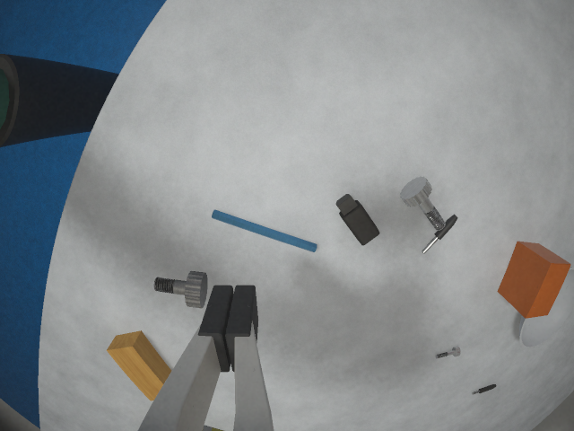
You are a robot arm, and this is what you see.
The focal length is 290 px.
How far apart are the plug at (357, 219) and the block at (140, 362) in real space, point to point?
roughly 9.4 inches
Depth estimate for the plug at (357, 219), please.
roughly 7.9 inches
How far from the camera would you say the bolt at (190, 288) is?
roughly 8.0 inches
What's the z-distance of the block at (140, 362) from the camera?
roughly 9.2 inches
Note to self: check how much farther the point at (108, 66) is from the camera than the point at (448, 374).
roughly 27.0 inches
